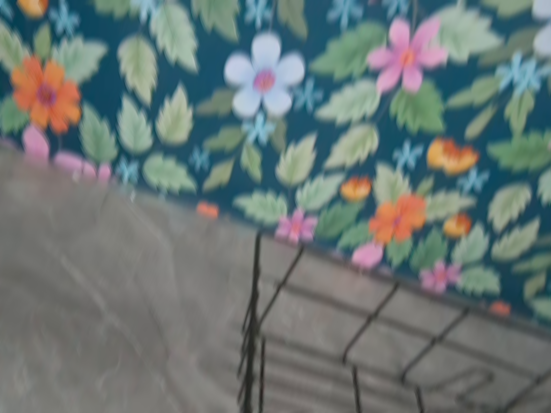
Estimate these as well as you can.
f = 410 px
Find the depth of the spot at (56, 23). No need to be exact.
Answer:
0.44 meters.
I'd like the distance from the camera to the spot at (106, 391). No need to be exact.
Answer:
0.34 meters.
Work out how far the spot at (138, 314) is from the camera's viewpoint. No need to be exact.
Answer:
0.41 meters.
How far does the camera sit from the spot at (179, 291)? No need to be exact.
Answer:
0.46 meters.
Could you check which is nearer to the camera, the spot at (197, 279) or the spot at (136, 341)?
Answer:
The spot at (136, 341).
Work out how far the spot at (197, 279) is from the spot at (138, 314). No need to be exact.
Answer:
0.09 meters.
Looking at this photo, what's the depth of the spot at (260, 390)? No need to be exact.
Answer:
0.41 meters.
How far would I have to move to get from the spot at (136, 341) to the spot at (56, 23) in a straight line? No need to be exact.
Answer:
0.34 meters.
